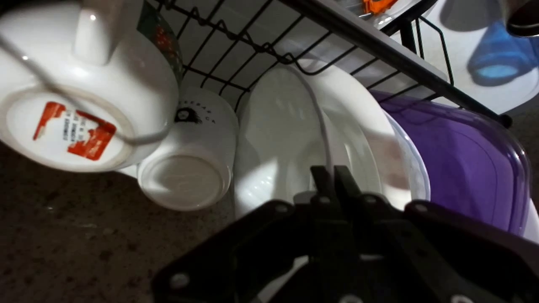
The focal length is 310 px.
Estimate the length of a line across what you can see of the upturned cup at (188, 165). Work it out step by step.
True size ≈ 11.7 cm
Edge pixels: (163, 206), (228, 104)
Apparent size = √((228 - 163)² + (206 - 104)²) = 121 px
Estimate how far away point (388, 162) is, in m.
0.190
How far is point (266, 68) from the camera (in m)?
0.300
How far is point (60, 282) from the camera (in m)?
0.285
